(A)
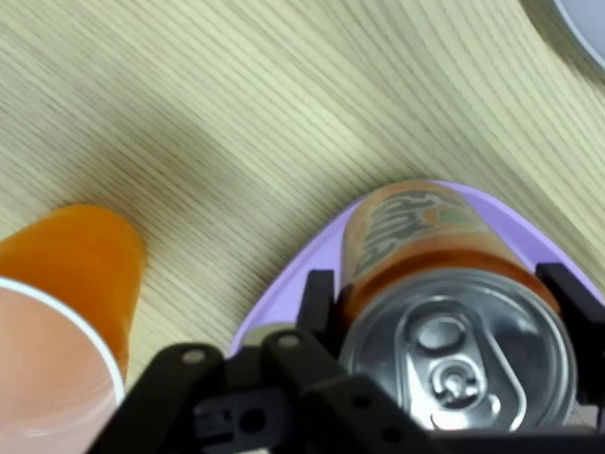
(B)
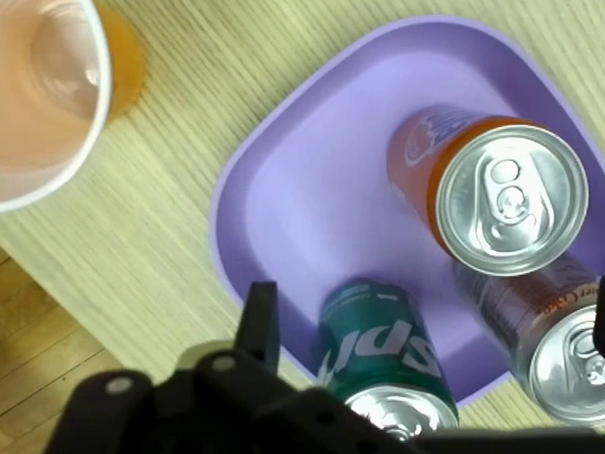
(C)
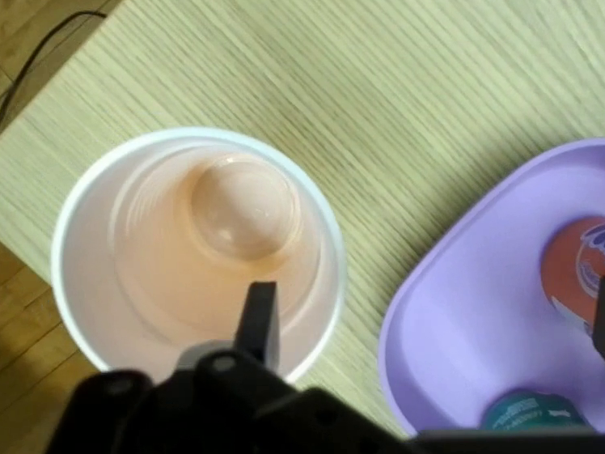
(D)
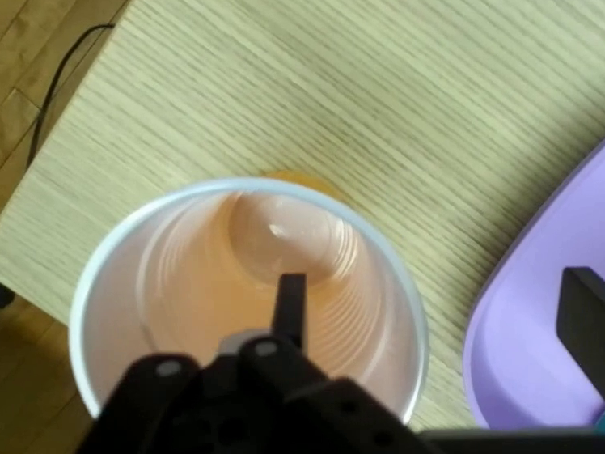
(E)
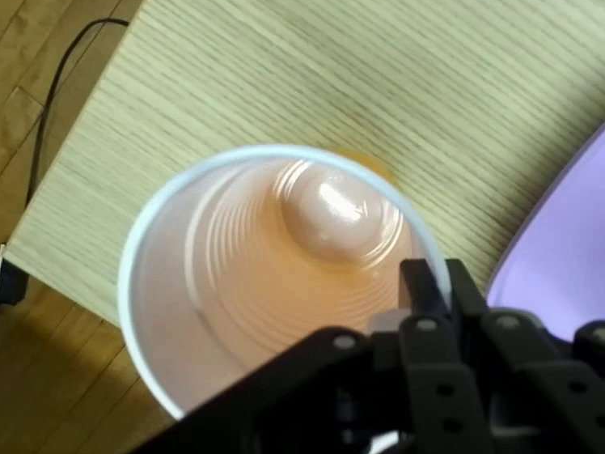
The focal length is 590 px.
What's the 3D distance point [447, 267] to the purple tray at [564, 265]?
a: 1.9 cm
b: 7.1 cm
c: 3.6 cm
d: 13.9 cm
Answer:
d
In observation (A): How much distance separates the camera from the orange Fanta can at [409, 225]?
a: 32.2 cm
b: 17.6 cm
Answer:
b
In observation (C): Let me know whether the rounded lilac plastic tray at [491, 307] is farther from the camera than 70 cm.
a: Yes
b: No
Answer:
b
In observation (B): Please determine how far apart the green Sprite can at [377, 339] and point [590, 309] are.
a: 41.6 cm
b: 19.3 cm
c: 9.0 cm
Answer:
c
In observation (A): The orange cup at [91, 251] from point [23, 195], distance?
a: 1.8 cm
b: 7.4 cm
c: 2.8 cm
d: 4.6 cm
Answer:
b
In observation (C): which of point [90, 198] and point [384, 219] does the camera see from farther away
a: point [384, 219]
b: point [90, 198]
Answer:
a
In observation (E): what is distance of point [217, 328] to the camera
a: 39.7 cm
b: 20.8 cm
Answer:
b
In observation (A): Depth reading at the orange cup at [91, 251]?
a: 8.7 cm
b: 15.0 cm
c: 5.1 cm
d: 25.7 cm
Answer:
d
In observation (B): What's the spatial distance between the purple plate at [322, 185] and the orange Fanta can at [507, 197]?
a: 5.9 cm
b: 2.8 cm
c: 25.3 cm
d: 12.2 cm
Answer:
d
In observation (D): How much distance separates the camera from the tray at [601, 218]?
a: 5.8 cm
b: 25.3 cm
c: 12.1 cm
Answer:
b
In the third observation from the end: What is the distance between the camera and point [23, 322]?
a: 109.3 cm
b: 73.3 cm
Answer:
a
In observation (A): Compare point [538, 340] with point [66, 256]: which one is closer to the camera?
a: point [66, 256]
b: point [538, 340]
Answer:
b
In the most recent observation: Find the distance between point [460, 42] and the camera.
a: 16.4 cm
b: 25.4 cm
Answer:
b
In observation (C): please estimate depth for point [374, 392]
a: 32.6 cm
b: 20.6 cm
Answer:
a
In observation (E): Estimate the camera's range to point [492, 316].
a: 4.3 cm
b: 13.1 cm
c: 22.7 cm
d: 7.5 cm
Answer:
b
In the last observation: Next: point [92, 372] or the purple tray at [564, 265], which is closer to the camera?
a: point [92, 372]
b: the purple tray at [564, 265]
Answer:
b
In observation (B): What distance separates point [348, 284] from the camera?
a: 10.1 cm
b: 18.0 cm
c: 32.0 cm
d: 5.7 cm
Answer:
c
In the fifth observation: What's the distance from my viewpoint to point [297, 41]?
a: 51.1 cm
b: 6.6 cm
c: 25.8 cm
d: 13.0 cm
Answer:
c
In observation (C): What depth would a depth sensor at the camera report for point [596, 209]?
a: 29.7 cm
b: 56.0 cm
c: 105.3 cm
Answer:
a
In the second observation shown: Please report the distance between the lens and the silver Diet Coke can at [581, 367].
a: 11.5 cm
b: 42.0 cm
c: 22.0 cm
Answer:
c
